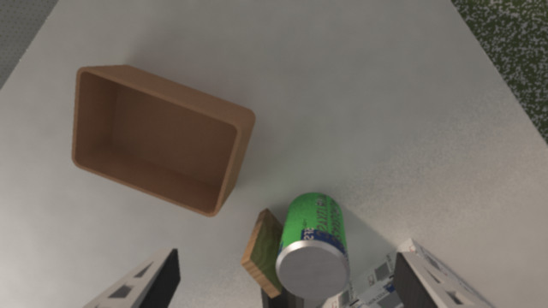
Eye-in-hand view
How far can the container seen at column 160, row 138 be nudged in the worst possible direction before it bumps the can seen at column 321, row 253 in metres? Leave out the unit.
0.078
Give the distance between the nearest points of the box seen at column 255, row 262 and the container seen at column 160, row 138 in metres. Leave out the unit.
0.049
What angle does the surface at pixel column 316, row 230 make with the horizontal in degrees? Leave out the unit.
90
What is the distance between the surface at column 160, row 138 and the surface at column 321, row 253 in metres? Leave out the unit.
0.251
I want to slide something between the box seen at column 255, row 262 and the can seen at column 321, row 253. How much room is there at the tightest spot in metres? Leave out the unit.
0.009
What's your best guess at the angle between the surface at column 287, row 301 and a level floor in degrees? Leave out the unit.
0
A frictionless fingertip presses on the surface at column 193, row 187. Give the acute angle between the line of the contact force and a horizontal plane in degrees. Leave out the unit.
0
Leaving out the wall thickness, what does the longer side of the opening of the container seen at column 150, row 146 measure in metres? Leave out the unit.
0.176
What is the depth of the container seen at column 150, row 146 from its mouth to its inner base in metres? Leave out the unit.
0.062
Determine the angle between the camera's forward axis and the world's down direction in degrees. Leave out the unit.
21
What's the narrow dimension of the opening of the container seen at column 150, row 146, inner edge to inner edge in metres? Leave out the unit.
0.112
